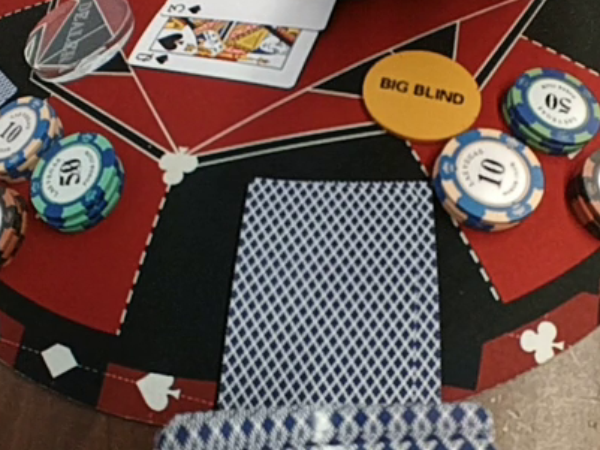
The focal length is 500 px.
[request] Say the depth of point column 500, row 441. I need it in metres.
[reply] Looks like 0.143 m.
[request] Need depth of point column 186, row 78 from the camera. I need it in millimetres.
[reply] 219 mm from the camera.
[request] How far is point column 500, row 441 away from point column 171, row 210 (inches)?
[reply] Roughly 5.7 in.
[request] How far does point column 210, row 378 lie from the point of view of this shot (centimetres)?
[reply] Looks like 16.0 cm.
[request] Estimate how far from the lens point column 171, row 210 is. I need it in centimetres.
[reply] Its depth is about 18.9 cm.
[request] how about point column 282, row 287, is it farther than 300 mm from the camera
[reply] no
